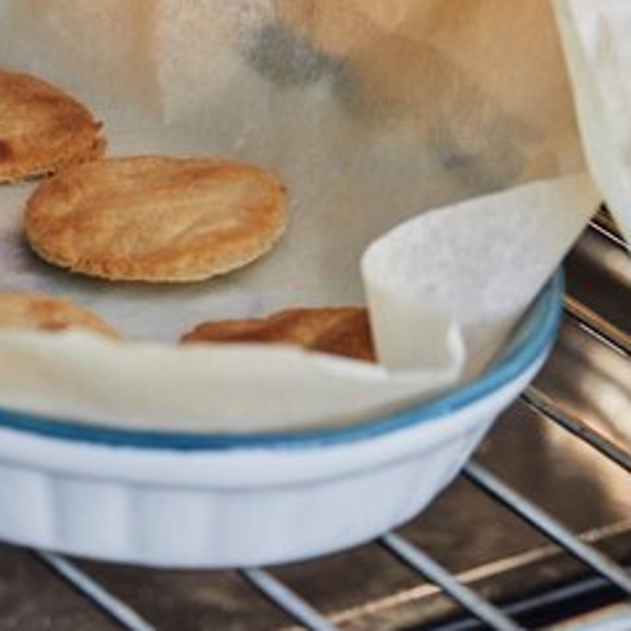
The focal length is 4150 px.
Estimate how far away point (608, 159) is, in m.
0.943
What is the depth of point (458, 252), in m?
0.931
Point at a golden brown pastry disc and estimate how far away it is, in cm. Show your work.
Location: (157, 217)
Edge pixels: (27, 223), (283, 212)
Size in pixels = √((283 - 27)² + (223 - 212)²) = 256 px
Real size ≈ 6.3 cm
Distance from the camera = focal length × real size / size in pixels = 4150 × 6.3 / 256 = 102.1 cm
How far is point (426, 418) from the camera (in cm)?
88.8
